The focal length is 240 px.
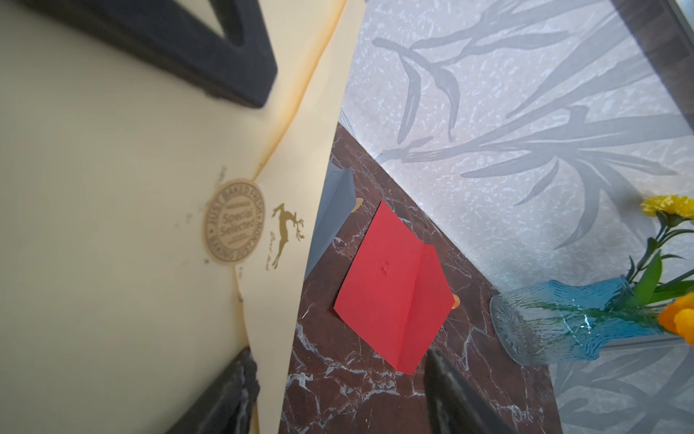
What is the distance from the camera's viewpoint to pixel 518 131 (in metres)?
0.413

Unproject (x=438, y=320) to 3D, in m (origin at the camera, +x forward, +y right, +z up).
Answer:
(0.330, 0.136, -0.129)

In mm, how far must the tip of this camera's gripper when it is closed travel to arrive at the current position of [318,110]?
100

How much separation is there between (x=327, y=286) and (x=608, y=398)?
654 millimetres

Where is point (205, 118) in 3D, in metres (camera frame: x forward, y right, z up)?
(0.060, -0.033, 0.023)

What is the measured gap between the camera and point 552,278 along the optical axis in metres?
0.536

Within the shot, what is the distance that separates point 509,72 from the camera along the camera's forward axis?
1.234 feet

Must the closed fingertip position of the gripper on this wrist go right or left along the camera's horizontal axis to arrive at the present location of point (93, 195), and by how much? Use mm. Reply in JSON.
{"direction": "left", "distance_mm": 46}

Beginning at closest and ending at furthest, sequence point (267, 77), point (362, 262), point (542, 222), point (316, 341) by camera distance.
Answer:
point (267, 77) → point (316, 341) → point (362, 262) → point (542, 222)

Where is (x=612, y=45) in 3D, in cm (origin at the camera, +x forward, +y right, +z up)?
(32.4, 36.4, 21.5)

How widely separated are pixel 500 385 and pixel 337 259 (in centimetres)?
35.1

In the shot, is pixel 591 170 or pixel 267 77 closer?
pixel 267 77

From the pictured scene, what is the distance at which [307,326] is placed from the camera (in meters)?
0.253

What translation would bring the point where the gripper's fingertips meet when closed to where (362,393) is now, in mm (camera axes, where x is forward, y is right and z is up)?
(160, 24, -120)

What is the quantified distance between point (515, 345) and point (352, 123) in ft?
1.677

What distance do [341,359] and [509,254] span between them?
476mm

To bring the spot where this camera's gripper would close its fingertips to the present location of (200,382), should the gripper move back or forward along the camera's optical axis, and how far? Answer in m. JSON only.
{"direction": "back", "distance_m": 0.024}

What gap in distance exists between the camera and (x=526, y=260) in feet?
1.759

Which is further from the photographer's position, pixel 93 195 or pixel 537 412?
pixel 537 412

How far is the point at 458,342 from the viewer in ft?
1.268

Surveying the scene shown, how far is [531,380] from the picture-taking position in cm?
46.5

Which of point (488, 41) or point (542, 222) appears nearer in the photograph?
point (488, 41)

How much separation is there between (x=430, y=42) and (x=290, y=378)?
0.472 m

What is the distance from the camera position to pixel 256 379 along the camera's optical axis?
94 mm

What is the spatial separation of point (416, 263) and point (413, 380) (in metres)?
0.164

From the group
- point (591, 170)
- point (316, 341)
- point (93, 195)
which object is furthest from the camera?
point (591, 170)

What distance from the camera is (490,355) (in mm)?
423
